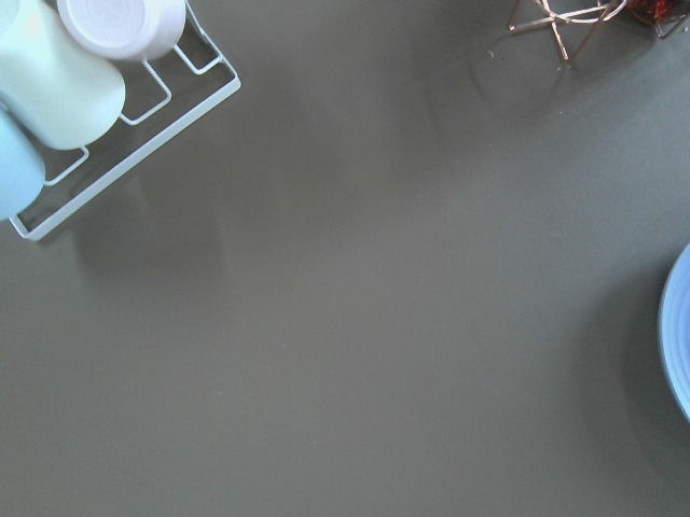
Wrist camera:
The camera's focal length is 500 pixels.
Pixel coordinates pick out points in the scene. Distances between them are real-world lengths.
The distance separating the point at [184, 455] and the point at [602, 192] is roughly 40.2 centimeters.
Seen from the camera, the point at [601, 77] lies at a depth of 43.8 centimeters.
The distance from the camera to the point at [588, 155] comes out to 42.6 centimeters.
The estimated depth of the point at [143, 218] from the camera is 43.0 centimeters.
